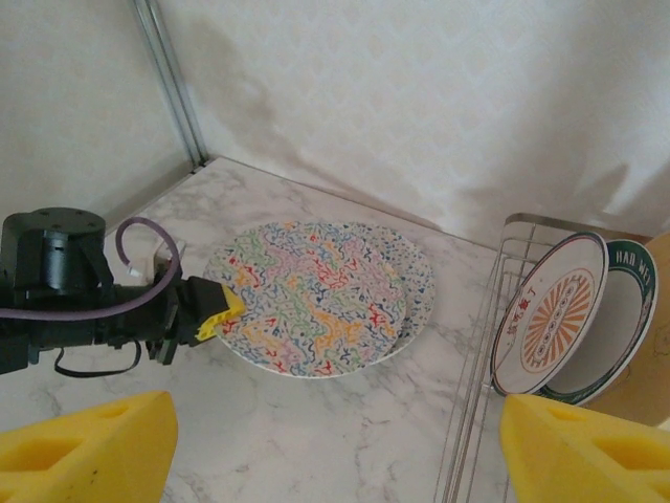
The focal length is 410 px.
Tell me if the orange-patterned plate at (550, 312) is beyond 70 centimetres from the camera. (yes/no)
No.
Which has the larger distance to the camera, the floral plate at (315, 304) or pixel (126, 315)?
Depth comparison of the floral plate at (315, 304) and pixel (126, 315): the farther is the floral plate at (315, 304).
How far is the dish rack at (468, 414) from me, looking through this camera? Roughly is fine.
In this image, the depth of the dish rack at (468, 414) is roughly 44 centimetres.
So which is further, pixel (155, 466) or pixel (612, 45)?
Of the two, pixel (155, 466) and pixel (612, 45), the farther is pixel (612, 45).
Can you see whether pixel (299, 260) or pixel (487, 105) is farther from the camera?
Ranking pixel (299, 260) and pixel (487, 105) by depth, the farther comes out as pixel (299, 260).
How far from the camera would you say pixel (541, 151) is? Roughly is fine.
Pixel (541, 151) is at a depth of 47 centimetres.
